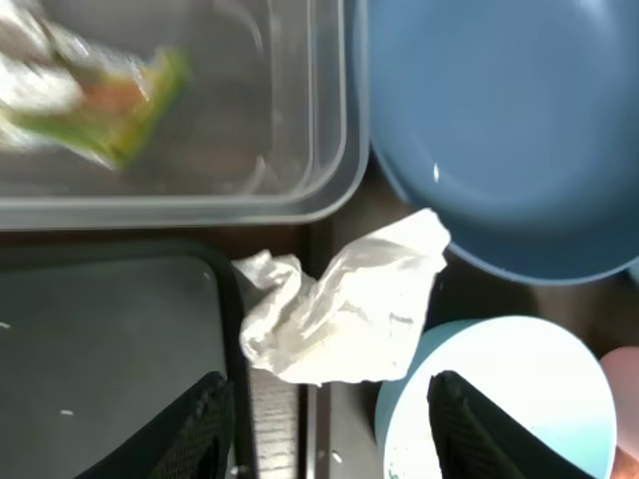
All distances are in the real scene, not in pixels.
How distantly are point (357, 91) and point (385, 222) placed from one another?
121mm

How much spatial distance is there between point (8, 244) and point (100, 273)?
0.040m

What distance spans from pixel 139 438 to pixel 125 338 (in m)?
0.151

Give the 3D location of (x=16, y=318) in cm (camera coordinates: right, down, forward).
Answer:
(-13.3, 3.5, 19.1)

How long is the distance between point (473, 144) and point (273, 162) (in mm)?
112

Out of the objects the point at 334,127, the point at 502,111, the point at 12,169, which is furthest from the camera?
the point at 502,111

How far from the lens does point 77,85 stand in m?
0.166

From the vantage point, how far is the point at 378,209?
0.746 feet

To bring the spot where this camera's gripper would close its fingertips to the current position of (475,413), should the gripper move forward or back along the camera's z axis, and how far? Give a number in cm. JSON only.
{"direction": "back", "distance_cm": 2.4}

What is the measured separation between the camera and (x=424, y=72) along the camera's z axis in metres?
0.232

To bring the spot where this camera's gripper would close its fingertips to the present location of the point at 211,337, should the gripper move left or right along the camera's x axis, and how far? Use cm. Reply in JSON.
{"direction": "left", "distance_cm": 5.3}

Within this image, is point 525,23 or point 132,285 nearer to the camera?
point 132,285

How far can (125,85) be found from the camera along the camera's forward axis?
171mm

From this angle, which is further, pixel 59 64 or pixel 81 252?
pixel 81 252

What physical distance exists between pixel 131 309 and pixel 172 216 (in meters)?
0.115

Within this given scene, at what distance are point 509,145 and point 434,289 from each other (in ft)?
0.305

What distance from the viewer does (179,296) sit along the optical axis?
0.675 ft

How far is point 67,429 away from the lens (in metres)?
0.195

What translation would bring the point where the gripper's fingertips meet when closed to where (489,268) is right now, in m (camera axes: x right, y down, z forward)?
(0.073, -0.021, 0.093)

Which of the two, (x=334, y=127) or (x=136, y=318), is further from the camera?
(x=136, y=318)

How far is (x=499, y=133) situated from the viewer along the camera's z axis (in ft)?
0.794

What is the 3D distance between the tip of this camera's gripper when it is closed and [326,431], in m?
0.142

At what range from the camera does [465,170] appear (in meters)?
0.237

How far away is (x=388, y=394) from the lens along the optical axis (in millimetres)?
208

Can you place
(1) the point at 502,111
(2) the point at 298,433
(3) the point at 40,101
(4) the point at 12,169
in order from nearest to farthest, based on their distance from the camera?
(3) the point at 40,101, (4) the point at 12,169, (2) the point at 298,433, (1) the point at 502,111

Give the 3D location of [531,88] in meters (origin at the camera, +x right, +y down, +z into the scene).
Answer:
(0.123, -0.087, 0.246)

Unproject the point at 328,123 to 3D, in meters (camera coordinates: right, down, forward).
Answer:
(0.002, -0.032, 0.120)
